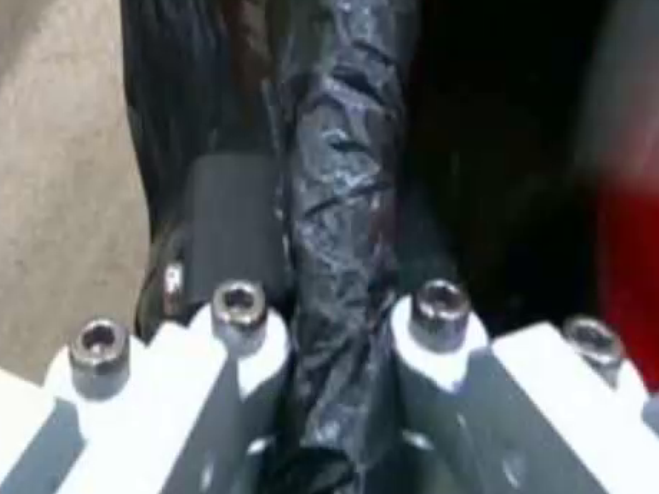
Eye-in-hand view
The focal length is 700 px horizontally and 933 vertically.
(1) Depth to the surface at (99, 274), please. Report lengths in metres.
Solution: 0.510
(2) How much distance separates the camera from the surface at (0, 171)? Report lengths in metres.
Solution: 0.528
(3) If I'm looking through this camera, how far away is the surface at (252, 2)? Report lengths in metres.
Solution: 0.123
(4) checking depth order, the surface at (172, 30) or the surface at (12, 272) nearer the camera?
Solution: surface at (172, 30)
